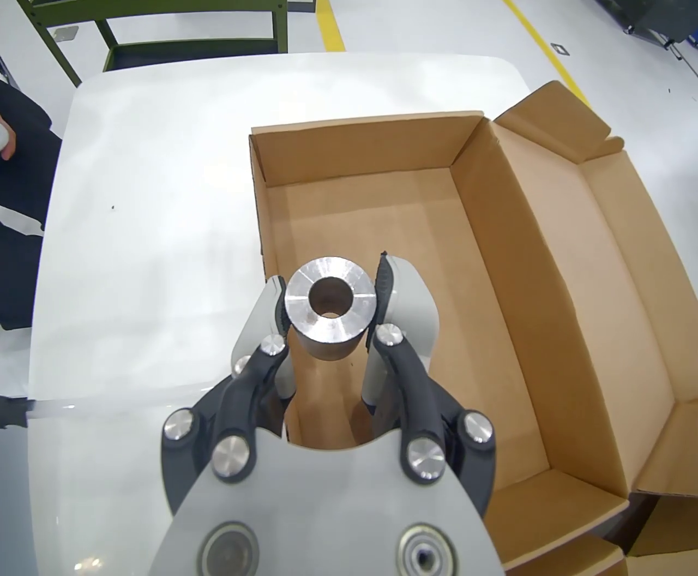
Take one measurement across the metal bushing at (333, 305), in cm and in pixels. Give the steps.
Physical span ≈ 3.8 cm
Opposite edges: (293, 327), (374, 284)
Span in the image = √((374 − 293)² + (327 − 284)²) = 92 px
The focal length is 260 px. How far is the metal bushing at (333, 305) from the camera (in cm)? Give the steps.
Distance = focal length × physical span ÷ span in the image = 260 × 3.8 ÷ 92 = 10.7 cm
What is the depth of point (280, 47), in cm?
76.8
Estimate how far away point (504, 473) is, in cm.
20.0
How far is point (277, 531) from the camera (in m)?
0.046
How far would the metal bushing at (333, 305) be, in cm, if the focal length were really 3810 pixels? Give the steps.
Distance = focal length × physical span ÷ span in the image = 3810 × 3.8 ÷ 92 = 157.4 cm
